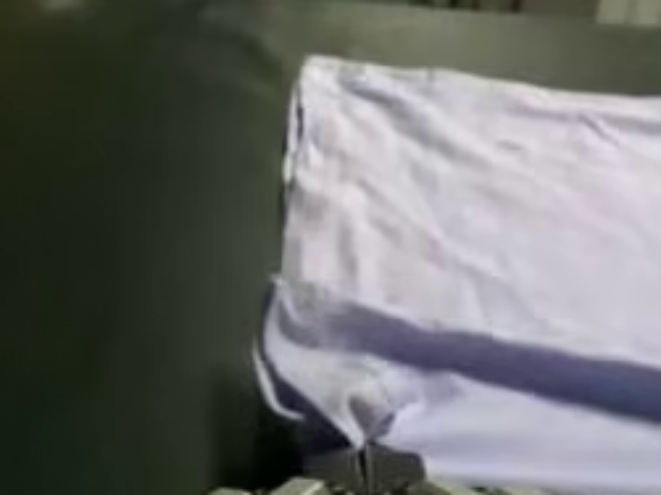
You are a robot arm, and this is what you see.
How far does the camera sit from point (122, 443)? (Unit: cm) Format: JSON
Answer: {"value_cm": 24.4}
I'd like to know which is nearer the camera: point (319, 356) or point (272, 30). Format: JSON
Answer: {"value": "point (319, 356)"}
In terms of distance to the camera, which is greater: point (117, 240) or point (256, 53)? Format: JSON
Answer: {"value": "point (256, 53)"}
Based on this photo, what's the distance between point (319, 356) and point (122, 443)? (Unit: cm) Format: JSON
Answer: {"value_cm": 7.0}
